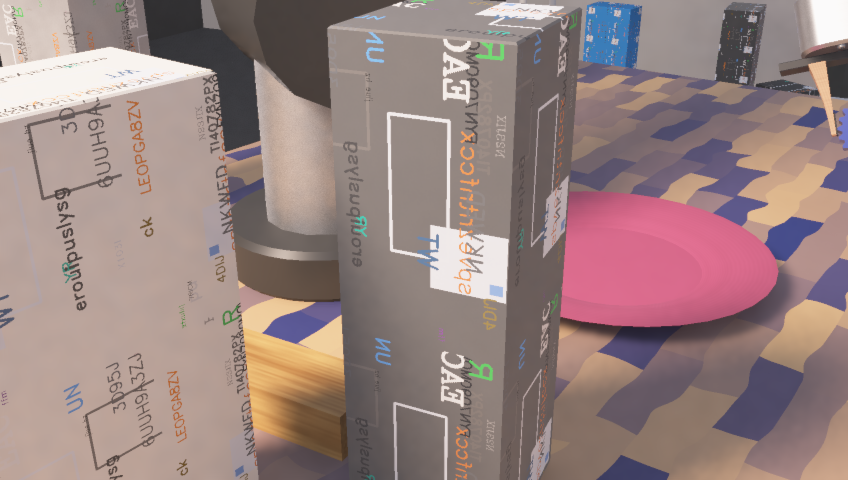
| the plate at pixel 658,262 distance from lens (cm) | 58.5 |
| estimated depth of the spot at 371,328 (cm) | 32.5 |
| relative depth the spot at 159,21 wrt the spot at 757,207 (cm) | 392.5 |
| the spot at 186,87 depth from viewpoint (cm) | 27.5 |
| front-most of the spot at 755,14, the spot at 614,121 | spot at 614,121 |
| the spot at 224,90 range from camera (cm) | 363.0 |
